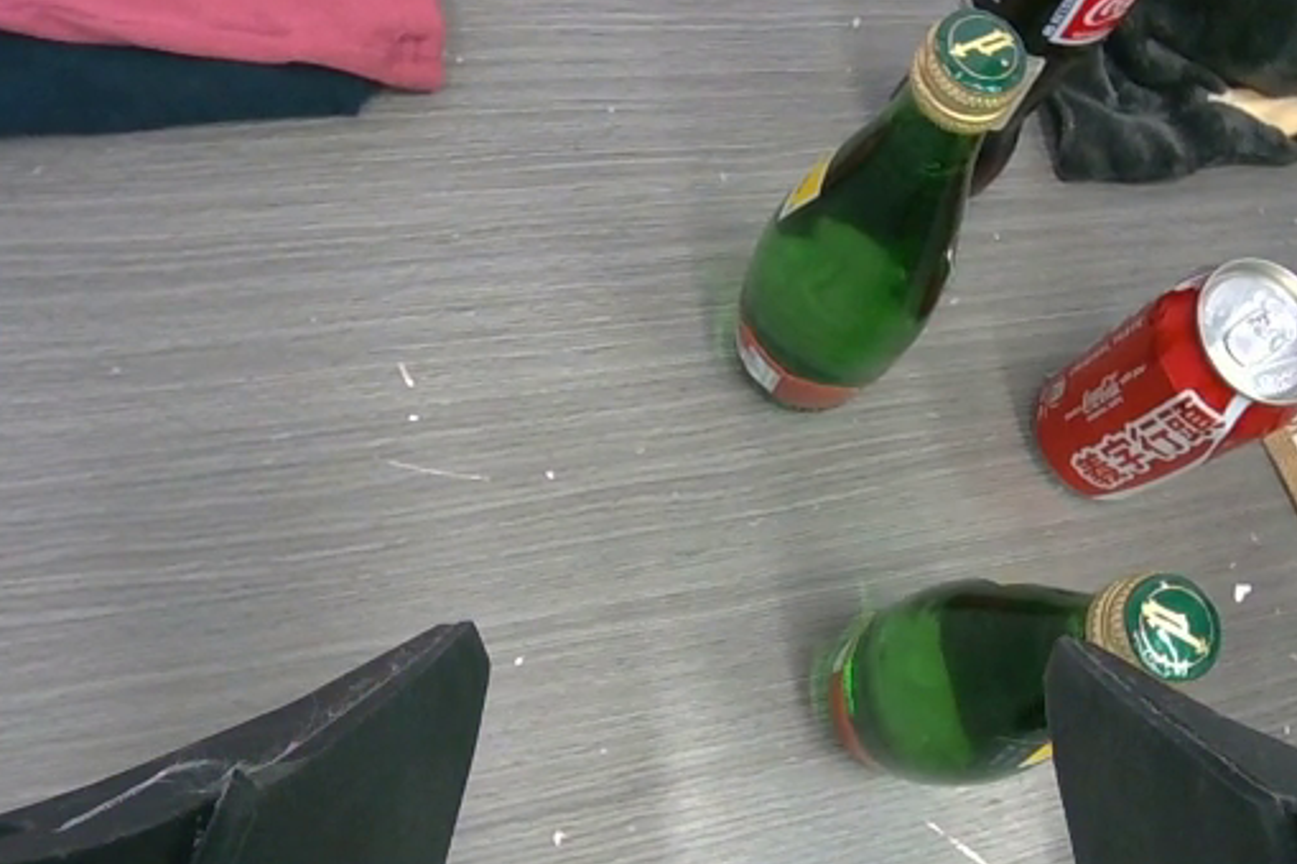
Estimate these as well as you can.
between the dark cloth located at (1282, 39) and the red can which is further from camera
1) the red can
2) the dark cloth
2)
what is distance of the green bottle located at (854, 256) to the camera
1) 204 mm
2) 316 mm
3) 131 mm
2)
how wide the green bottle located at (854, 256) is?
1) 11 mm
2) 24 mm
3) 107 mm
4) 51 mm
4)
